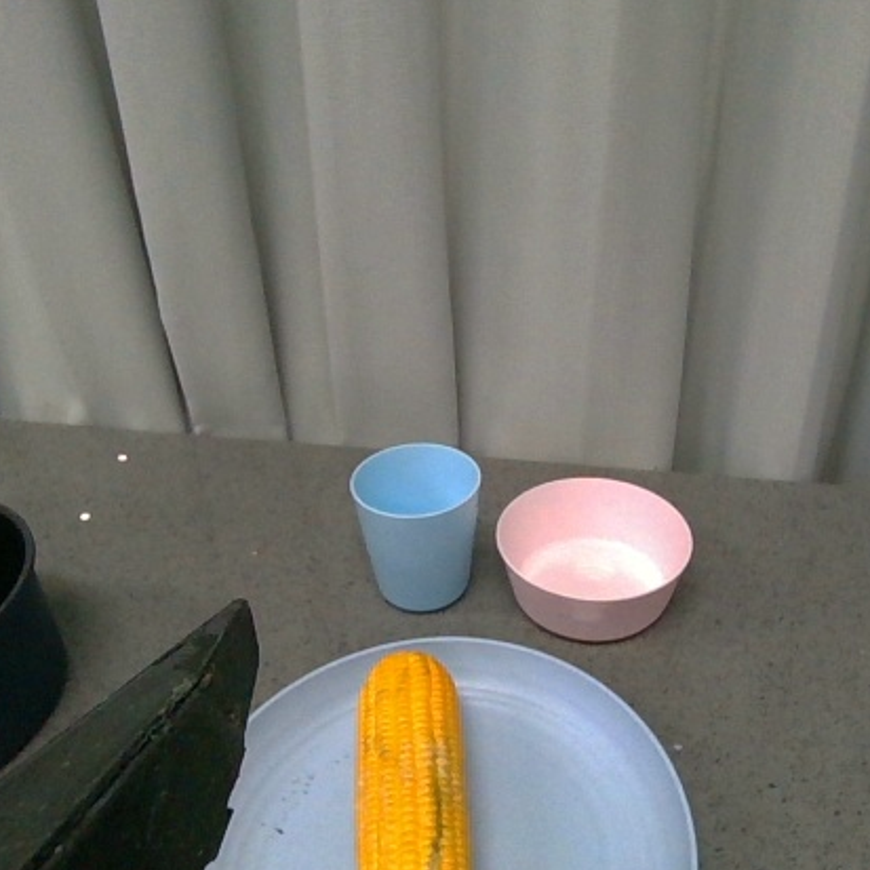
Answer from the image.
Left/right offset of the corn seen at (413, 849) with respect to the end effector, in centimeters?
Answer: It's 4.8cm to the left.
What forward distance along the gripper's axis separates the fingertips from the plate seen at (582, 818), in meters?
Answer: About 0.171m along the axis.
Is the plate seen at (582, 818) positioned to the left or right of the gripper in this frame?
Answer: The answer is right.
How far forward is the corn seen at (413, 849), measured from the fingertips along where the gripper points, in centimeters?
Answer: Something like 12.5cm.
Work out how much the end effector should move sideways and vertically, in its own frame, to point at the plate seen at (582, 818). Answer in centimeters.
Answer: Move 2.3cm to the right and 28.0cm down.
